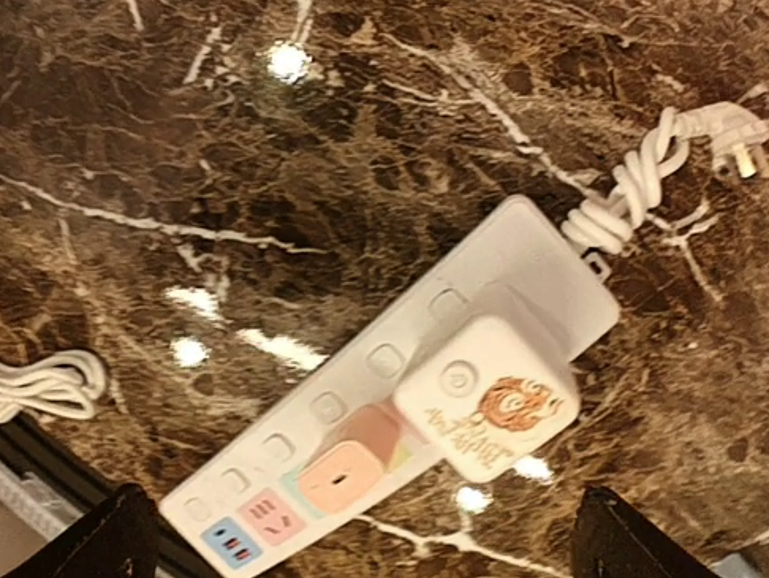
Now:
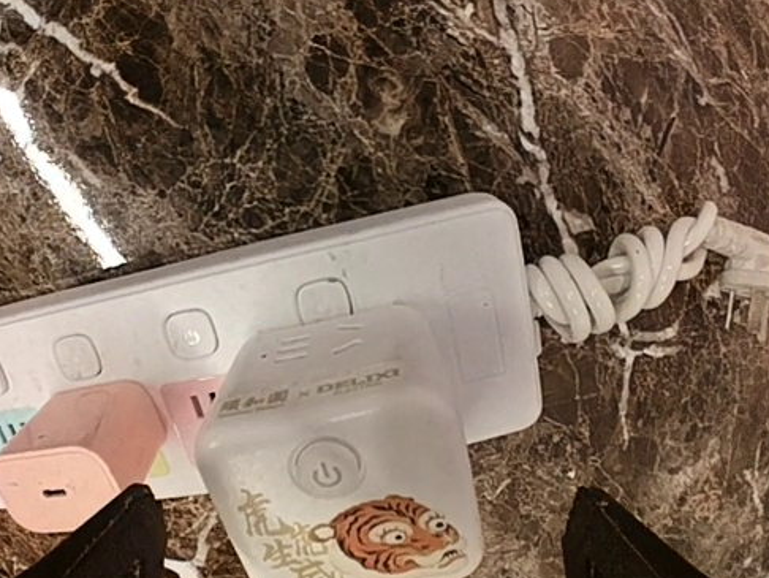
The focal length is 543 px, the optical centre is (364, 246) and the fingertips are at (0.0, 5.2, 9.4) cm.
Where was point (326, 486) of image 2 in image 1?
[462, 387]
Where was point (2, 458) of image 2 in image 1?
[302, 474]
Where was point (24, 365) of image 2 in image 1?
[299, 428]
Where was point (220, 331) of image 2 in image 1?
[401, 350]
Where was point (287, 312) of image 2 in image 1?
[430, 321]
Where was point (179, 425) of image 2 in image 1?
[404, 419]
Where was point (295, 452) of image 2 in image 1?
[440, 376]
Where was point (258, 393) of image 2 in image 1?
[418, 361]
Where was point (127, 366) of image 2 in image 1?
[358, 398]
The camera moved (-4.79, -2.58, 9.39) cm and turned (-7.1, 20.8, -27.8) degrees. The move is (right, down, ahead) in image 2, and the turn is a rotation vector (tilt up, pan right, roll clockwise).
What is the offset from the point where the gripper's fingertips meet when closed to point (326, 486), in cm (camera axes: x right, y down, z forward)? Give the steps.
Same point in image 1: (462, 387)
Lens distortion: noticeable, but triangulation still works here
With the camera's turn undone = (462, 387) rotated by (7.1, -20.8, 27.8) degrees = (209, 303)
Disparity in y = 303 − 486 = -183 px
Pixels from centre = 303 − 246 = 57 px
Depth = (focal length × move down − pixels from centre × move ahead) / disparity = (543 × (-2.58) − 57 × 9.39) / (-183) = (-1400.94 − 535.23) / (-183) = -1936.17 / (-183) = 10.6 cm
Right of the camera ≈ -0.8 cm
Down from the camera ≈ 5.0 cm
From the fingertips = (right, down, depth) − fingertips = (-0.8, 5.0, 10.6) − (0.0, 5.2, 9.4) = (-0.8, -0.2, 1.2) cm
Would the fingertips close on that exact spot? maybe
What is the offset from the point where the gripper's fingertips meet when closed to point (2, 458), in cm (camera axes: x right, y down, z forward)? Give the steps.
Same point in image 1: (302, 474)
Lens distortion: too large to triangulate
Depth by eye ≈ 11.8 cm
Right of the camera ≈ -9.9 cm
Down from the camera ≈ 5.8 cm
From the fingertips = (right, down, depth) − fingertips = (-9.9, 5.8, 11.8) − (0.0, 5.2, 9.4) = (-9.9, 0.6, 2.4) cm
Would the fingertips close on that exact spot? no
